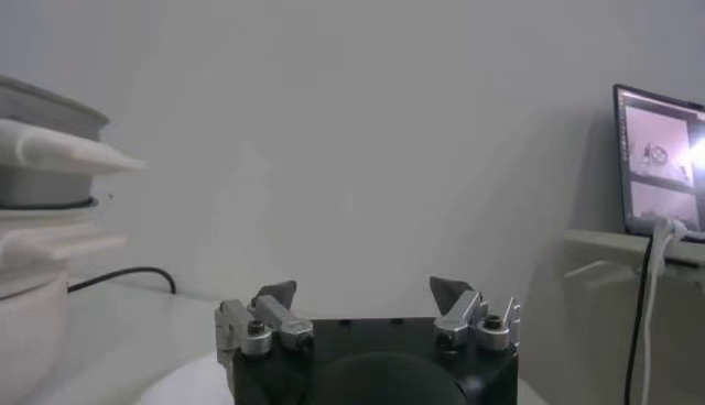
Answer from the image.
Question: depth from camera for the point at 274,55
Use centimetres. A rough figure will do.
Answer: ~55 cm

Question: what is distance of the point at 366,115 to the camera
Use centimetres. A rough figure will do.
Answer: ~57 cm

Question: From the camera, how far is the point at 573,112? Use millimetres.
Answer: ~607 mm

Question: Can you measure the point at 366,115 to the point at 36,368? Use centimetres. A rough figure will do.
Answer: ~48 cm

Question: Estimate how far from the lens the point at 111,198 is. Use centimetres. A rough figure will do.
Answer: ~54 cm

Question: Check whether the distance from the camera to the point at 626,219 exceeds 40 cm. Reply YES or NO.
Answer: YES

